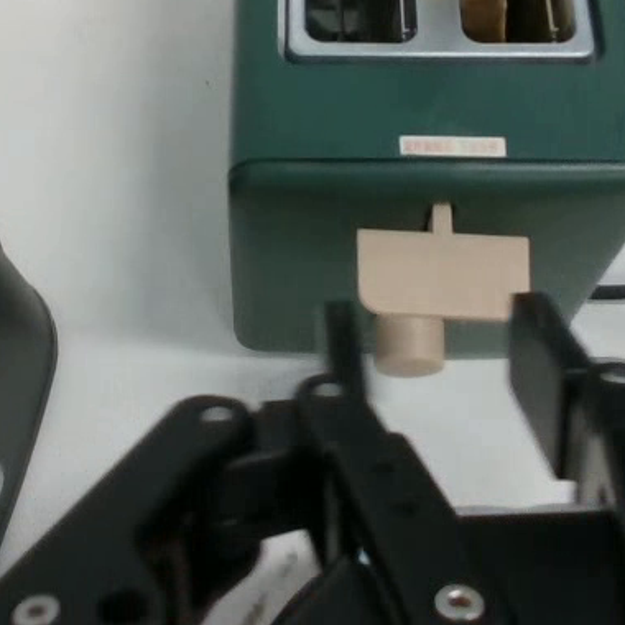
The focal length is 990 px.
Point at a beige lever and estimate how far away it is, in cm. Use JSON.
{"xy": [441, 272], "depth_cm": 28.5}
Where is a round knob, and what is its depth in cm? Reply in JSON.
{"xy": [410, 341], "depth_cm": 36.0}
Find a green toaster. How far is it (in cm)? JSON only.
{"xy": [435, 120], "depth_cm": 28.6}
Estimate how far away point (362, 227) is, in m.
0.303
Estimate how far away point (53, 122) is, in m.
0.477
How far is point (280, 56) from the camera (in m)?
0.297
